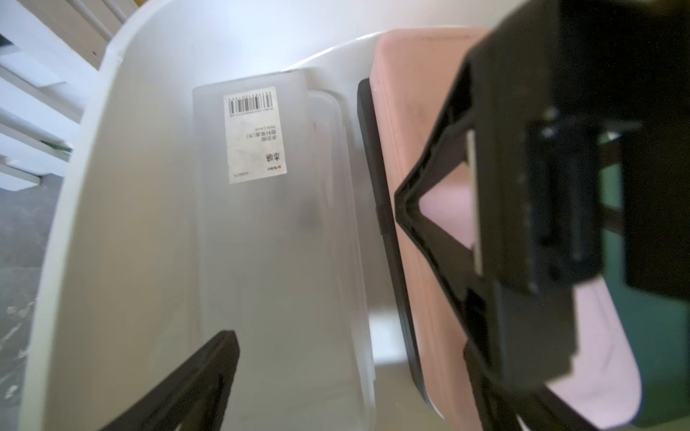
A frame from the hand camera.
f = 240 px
Q1. How far ahead of the fingertips is the translucent pencil case at 268,242, measured along the gripper's pointing direction?
A. 4.1 cm
B. 2.2 cm
A1. A

Q2. How far from the tips of my gripper is the pink pencil case at 411,130?
A. 19.9 cm
B. 10.1 cm
A2. B

Q3. Gripper needs to go left or right to reach the translucent pencil case at 268,242?
A. left
B. right
A3. A

Q4. wrist camera: gripper needs up or down to point at the translucent pencil case at 268,242?
A. down
B. up
A4. B

